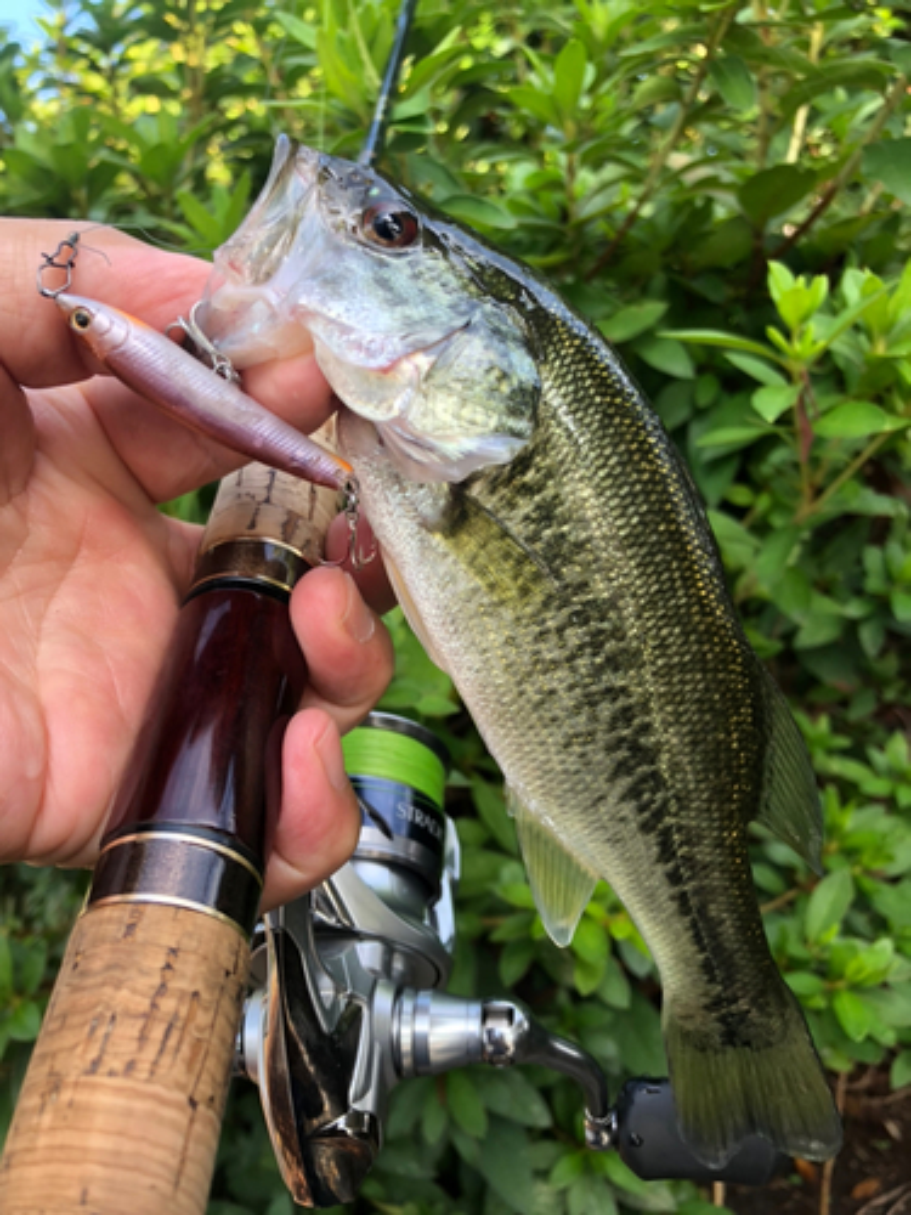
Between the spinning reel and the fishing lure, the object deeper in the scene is the spinning reel.
